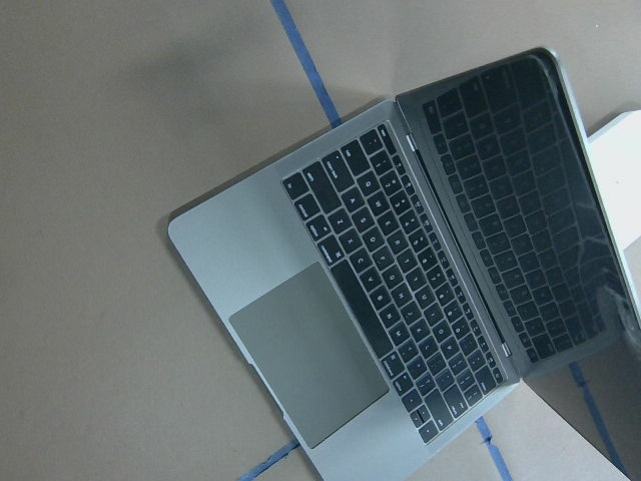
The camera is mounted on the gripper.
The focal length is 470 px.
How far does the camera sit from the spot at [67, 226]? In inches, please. ~12.6 in
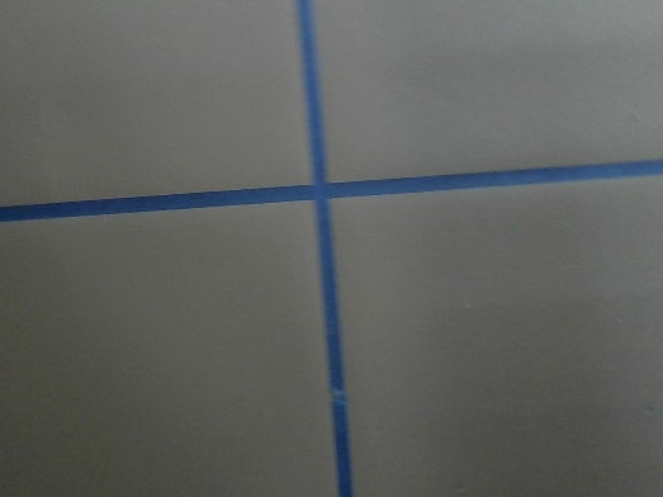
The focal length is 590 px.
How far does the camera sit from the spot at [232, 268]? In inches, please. ~14.9 in
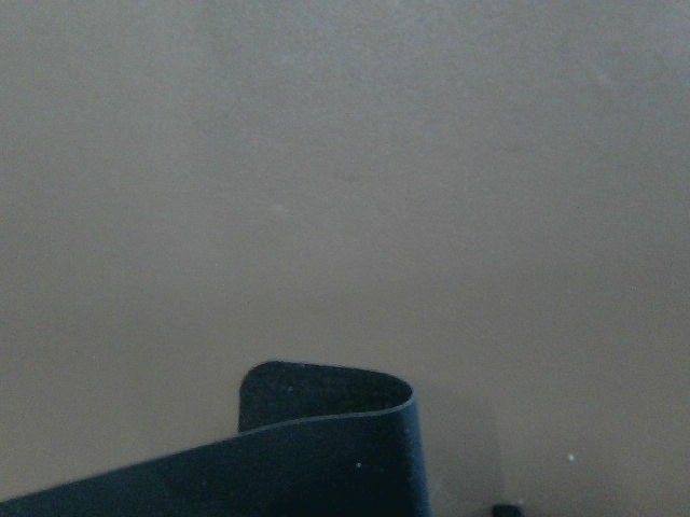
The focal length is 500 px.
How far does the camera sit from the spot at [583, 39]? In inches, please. ~5.3 in
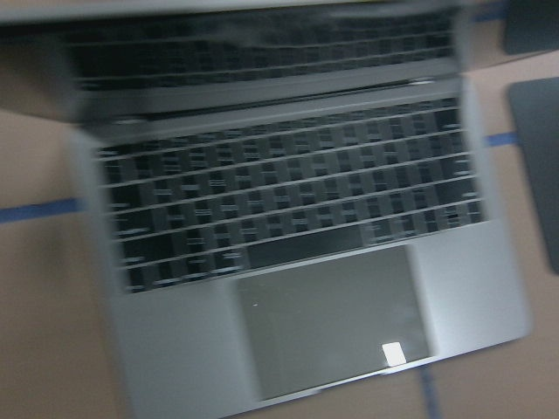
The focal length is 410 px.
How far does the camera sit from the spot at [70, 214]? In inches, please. ~11.2 in
